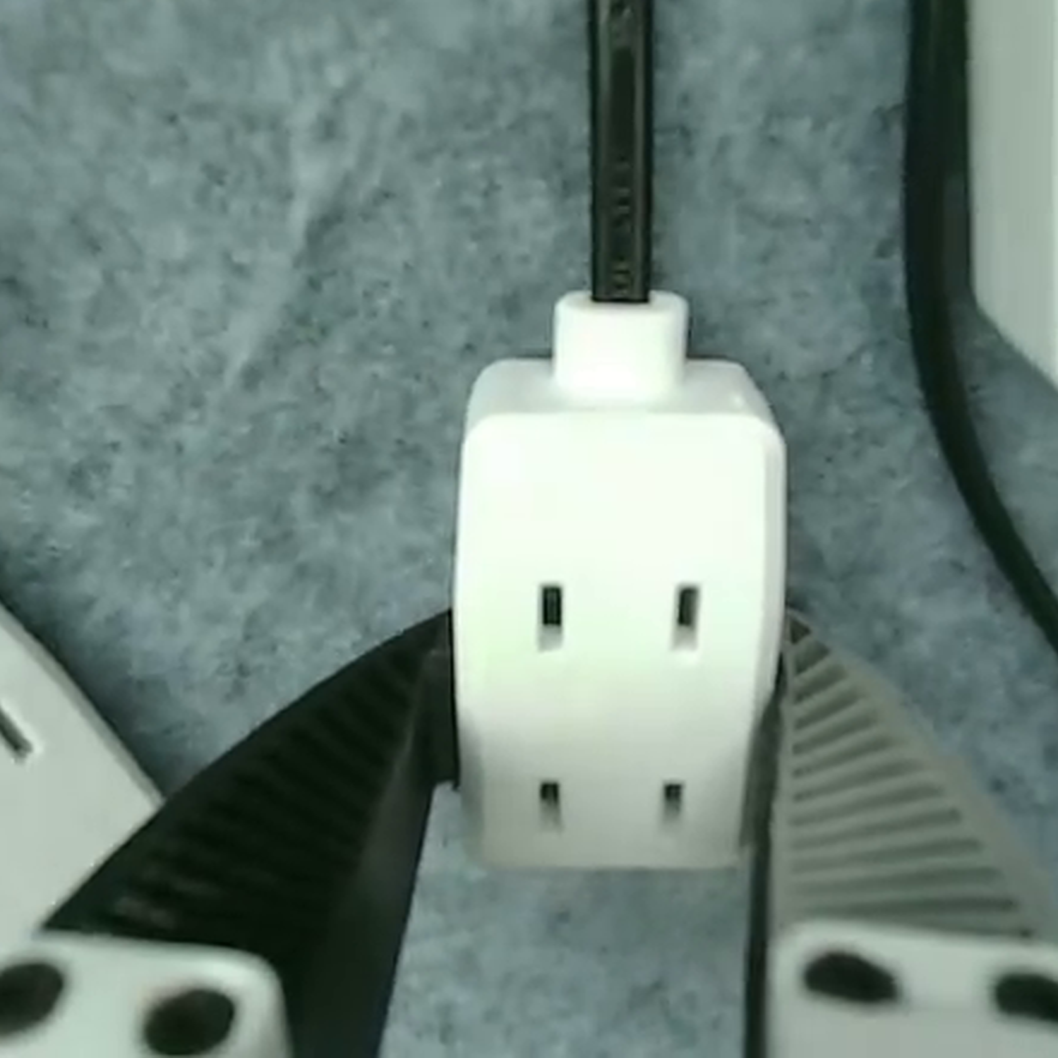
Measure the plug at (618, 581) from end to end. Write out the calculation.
Actual span ≈ 5.7 cm
Endpoints: (618, 305), (618, 867)
Span in pixels = 867 - 305 = 562 px
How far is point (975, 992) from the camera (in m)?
0.072
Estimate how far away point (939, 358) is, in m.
0.101
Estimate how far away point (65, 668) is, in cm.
12.7
